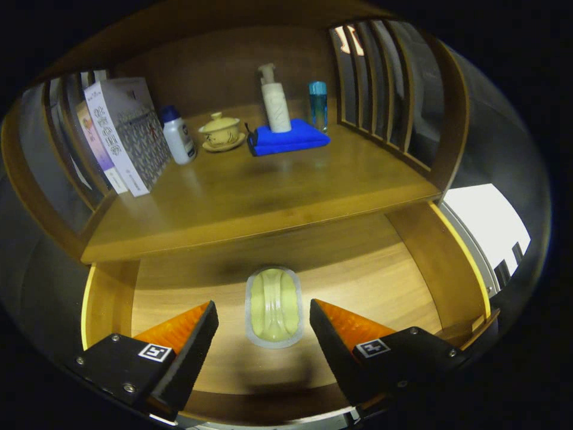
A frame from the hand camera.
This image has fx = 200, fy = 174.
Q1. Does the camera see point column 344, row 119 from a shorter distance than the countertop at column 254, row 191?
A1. No

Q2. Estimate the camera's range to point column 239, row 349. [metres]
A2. 0.182

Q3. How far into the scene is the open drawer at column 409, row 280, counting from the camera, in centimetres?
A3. 23.9

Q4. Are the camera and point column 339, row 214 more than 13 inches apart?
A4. No

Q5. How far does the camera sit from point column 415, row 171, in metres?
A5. 0.263

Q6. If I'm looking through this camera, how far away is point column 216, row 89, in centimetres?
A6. 32.5

